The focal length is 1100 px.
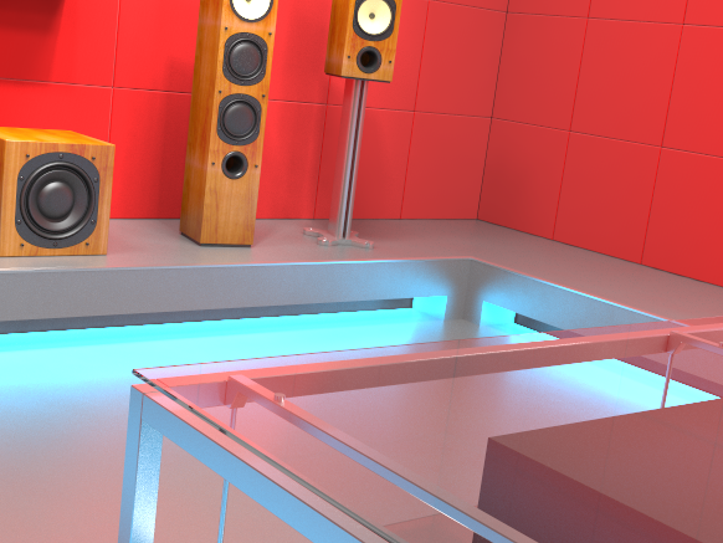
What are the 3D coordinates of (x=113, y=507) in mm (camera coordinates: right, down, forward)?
(-520, 495, 2300)

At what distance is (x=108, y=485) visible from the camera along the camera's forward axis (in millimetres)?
2409

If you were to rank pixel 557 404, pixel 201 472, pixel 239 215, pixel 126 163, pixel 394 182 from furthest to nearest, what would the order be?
1. pixel 394 182
2. pixel 126 163
3. pixel 239 215
4. pixel 201 472
5. pixel 557 404

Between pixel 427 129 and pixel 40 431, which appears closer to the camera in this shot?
pixel 40 431

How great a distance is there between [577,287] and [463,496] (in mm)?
3291

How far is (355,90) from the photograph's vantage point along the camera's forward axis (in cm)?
418

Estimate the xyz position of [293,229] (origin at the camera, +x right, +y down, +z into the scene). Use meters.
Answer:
(-0.28, -0.17, 4.50)

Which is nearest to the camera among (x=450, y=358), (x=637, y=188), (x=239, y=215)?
(x=450, y=358)

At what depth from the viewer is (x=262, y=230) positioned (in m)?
4.39

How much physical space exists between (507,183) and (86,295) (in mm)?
2517

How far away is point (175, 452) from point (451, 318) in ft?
6.28

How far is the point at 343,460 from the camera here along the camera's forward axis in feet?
2.75

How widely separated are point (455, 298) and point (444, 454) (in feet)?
11.4

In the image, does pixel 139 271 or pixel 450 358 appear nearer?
pixel 450 358

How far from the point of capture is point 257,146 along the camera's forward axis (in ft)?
12.8

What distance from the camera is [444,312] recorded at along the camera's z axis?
4337 millimetres

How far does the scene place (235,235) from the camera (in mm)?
3951

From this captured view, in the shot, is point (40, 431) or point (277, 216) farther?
point (277, 216)

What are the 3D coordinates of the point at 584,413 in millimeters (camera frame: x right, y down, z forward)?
(208, 132, 1033)

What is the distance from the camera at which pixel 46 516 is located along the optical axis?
7.28ft

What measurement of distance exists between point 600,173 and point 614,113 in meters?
0.26

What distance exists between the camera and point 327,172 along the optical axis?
4810 mm

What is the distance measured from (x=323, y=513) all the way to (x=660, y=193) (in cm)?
407
